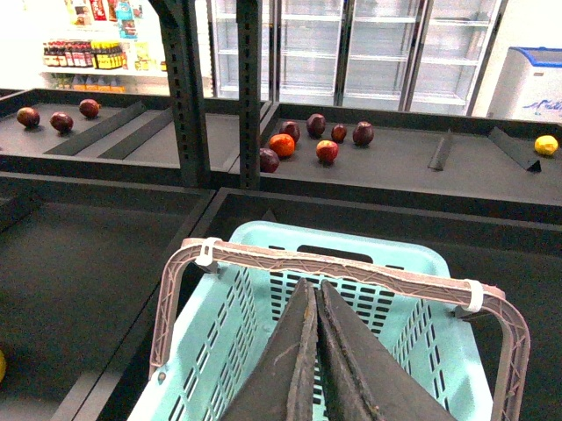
The camera is separated from the spot at pixel 171,65 by 0.726 m.
Comparing how far the spot at pixel 342,162 and the spot at pixel 288,359 are from the camera, the nearer is the spot at pixel 288,359.
In camera coordinates, the spot at pixel 189,228 has a depth of 0.727 m.
The camera's distance to the spot at pixel 370,277 comes out to 0.262 m.
From the spot at pixel 370,277 to the spot at pixel 171,65 it is 0.656 m.
Of the spot at pixel 205,221 and the spot at pixel 457,350, the shallower in depth is the spot at pixel 457,350.
